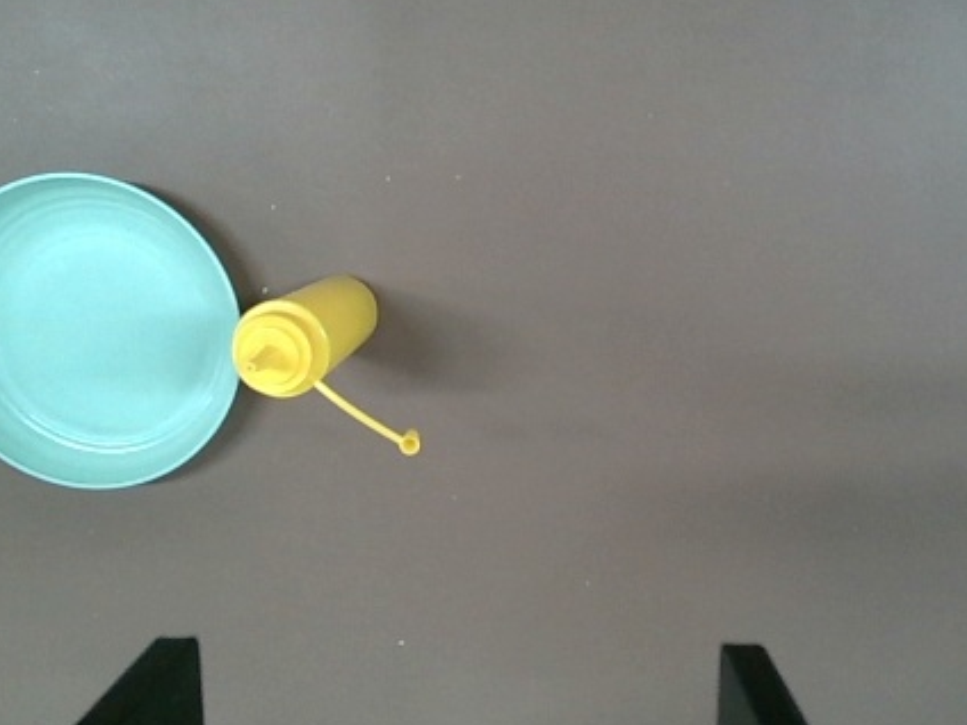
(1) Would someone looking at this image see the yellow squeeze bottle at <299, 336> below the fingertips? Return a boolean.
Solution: False
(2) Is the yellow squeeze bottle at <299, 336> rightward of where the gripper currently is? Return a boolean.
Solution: False
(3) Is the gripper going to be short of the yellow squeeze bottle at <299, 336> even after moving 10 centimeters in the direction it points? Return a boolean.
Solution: True
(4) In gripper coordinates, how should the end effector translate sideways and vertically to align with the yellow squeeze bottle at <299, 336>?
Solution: Left 9.1 centimeters, then up 3.3 centimeters
